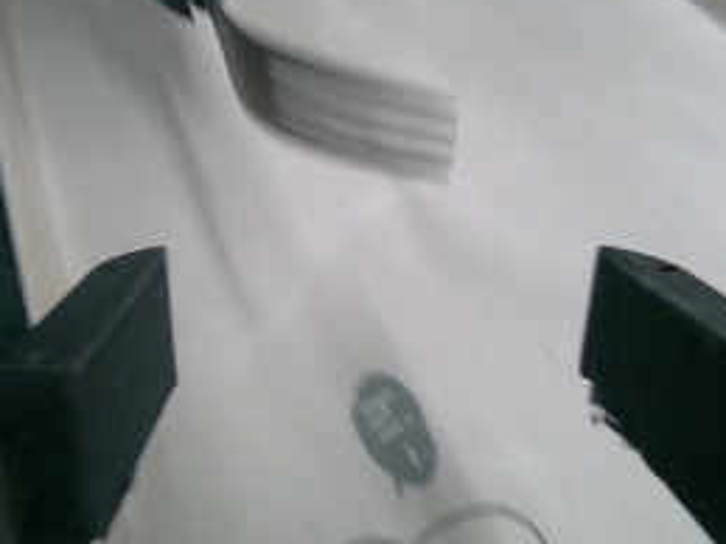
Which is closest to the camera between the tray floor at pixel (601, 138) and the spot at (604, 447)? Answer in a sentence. The spot at (604, 447) is nearer the lens.
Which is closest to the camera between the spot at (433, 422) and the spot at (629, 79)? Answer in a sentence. The spot at (433, 422) is nearer the lens.
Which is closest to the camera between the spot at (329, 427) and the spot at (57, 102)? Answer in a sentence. The spot at (329, 427) is nearer the lens.
